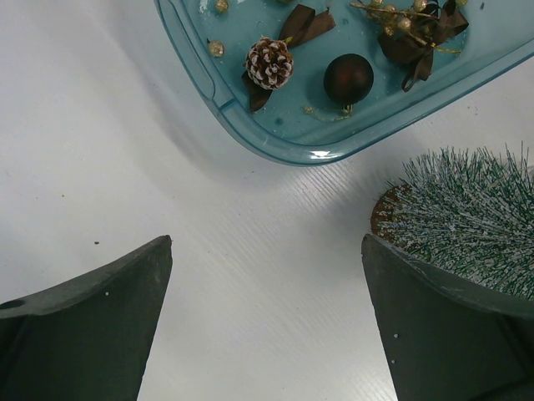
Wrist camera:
the small gold glitter ball at x=214, y=45 side relative to gripper (left/right) ... left
the glittered gold ball at x=405, y=22 horizontal offset from tool tip (cm) ... right by 14
the pinecone forward separation from fingertips along the gripper's pointing direction (cm) ... 20
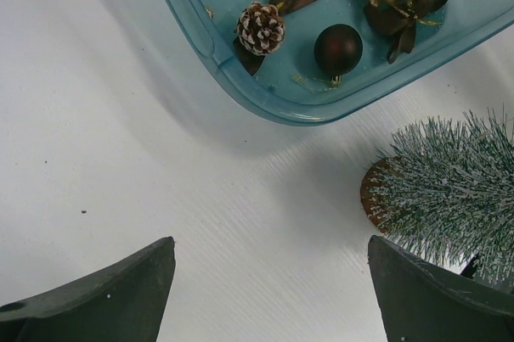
the pine cone at x=259, y=28 side relative to gripper (left/right) ... left
the dark brown ball horizontal offset from tool tip (cm) ... right by 6
the dark brown ball forward separation from fingertips along the gripper's pointing direction (cm) ... 23
